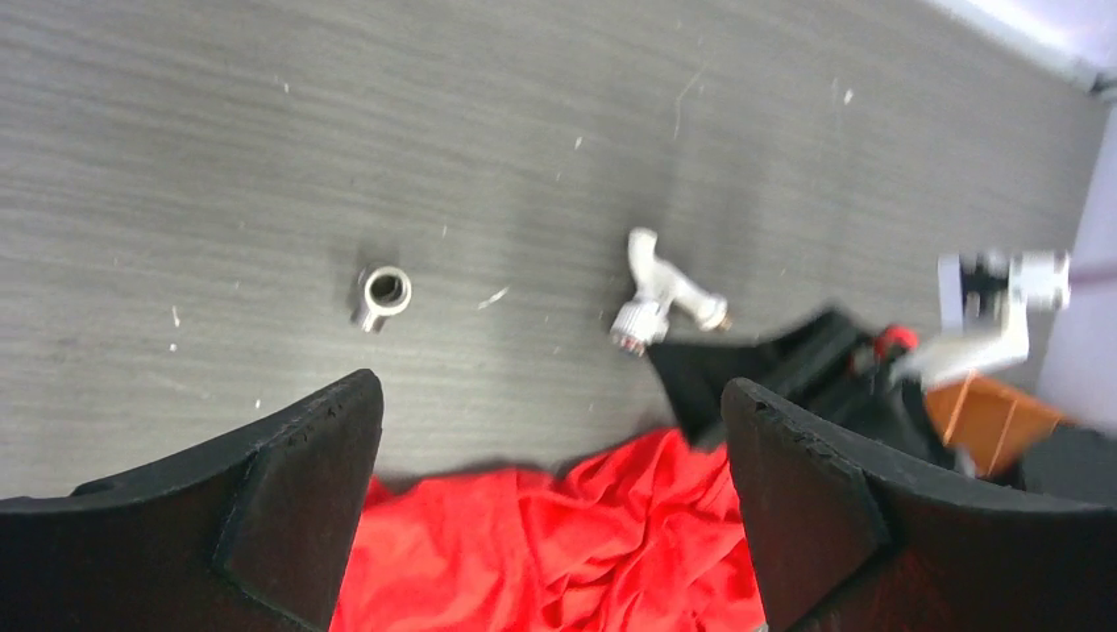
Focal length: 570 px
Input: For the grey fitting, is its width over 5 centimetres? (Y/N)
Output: N
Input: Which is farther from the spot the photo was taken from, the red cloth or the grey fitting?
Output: The red cloth
